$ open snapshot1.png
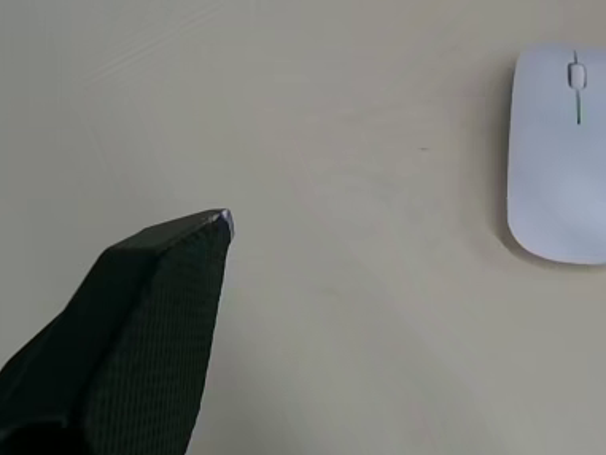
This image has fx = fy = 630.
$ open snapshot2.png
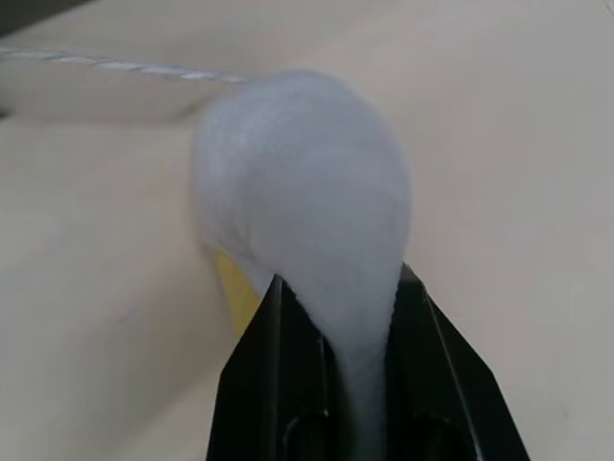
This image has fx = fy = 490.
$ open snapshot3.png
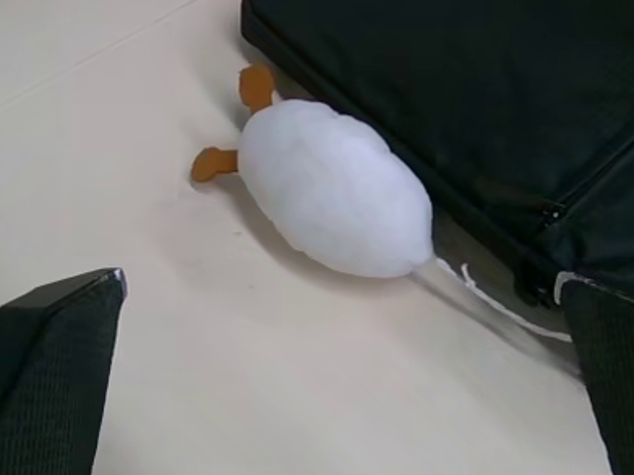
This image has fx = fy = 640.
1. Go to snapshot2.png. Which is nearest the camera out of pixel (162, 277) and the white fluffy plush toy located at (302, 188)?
The white fluffy plush toy located at (302, 188), by the look of it.
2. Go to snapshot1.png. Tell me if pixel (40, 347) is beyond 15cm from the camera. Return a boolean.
False
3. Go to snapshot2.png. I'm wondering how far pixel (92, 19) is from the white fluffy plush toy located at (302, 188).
About 7.6cm apart.
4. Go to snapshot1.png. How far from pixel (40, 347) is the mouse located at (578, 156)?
About 23.4cm, straight-line.
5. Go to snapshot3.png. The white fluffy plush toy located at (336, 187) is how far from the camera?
Approximately 25.6cm.
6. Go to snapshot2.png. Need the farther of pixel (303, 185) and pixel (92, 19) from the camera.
pixel (92, 19)
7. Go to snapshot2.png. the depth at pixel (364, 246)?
Pixel (364, 246) sits about 7.1cm away.
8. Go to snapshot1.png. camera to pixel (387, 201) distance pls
27.4cm or so.
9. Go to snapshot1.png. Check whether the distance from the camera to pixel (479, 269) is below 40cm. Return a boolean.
True
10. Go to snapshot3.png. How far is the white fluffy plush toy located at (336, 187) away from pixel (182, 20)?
Roughly 18.2cm.
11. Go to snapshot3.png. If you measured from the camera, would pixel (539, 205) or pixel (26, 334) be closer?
It's pixel (26, 334).
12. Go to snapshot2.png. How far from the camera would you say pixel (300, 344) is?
6.4cm or so.
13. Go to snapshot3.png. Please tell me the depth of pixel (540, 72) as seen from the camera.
That's 28.3cm.
